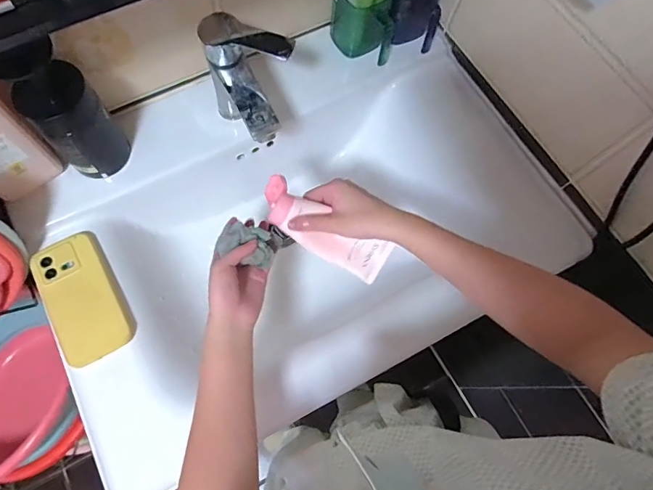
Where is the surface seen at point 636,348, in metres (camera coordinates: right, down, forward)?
(0.249, 0.085, 0.366)

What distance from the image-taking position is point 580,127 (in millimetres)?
567

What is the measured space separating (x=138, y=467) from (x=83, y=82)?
18.32 inches

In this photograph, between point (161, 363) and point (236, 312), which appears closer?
point (236, 312)

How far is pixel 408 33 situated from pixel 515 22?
0.163m

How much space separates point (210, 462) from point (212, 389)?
0.210 ft

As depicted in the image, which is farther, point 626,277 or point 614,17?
point 626,277

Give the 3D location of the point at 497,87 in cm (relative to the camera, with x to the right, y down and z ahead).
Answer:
(24.9, -23.4, 64.9)

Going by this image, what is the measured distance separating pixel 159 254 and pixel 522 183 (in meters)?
0.551

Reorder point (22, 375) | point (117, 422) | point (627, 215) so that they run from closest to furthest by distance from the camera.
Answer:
point (117, 422)
point (627, 215)
point (22, 375)

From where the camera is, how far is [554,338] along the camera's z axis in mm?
400

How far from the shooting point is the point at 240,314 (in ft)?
1.473

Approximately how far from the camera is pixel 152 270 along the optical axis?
2.000ft

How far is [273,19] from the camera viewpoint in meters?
0.713

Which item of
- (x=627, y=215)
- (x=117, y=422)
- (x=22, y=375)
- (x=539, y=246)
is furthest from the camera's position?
(x=22, y=375)

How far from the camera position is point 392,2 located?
23.86 inches

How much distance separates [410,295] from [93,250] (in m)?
0.441

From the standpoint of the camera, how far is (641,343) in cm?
36.7

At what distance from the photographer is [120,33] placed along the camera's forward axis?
49.5 cm

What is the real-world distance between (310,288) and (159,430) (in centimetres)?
30.6

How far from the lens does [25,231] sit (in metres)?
0.550

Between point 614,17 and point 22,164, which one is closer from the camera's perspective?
point 614,17

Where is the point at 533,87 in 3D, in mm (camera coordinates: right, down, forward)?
(275, -213, 595)
